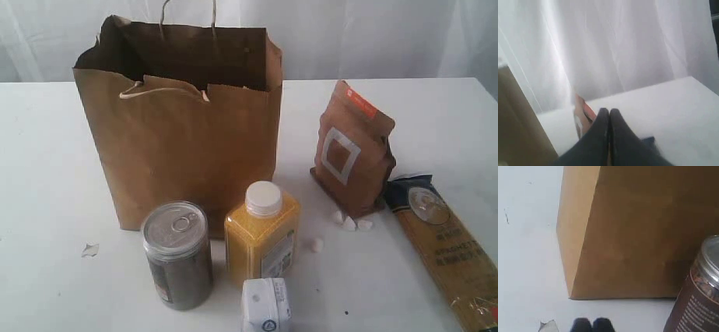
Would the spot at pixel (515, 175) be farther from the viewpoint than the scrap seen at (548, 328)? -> Yes
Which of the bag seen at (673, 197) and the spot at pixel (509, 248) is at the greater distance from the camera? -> spot at pixel (509, 248)
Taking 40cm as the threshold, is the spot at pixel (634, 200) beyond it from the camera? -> No
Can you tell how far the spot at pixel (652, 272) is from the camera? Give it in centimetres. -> 35.4
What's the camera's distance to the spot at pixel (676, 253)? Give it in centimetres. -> 34.4
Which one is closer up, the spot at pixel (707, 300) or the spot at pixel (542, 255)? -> spot at pixel (707, 300)
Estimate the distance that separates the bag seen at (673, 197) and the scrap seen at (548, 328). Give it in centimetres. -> 17.5
